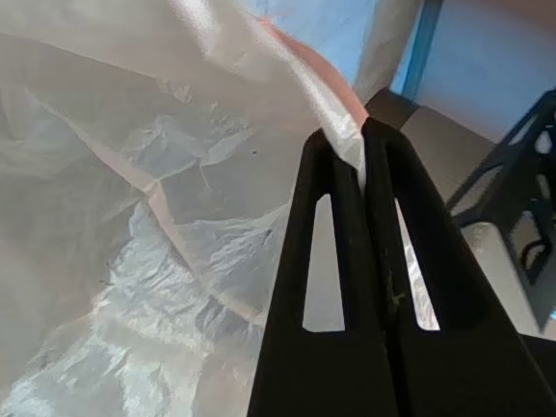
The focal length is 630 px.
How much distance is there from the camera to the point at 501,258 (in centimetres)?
47.8

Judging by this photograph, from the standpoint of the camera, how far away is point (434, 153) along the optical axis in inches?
50.14

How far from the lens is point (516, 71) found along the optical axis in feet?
3.882

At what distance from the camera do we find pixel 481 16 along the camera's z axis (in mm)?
1163

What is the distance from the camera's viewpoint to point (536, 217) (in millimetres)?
532

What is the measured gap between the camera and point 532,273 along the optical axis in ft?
1.705

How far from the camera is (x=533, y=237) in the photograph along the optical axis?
53.7 centimetres
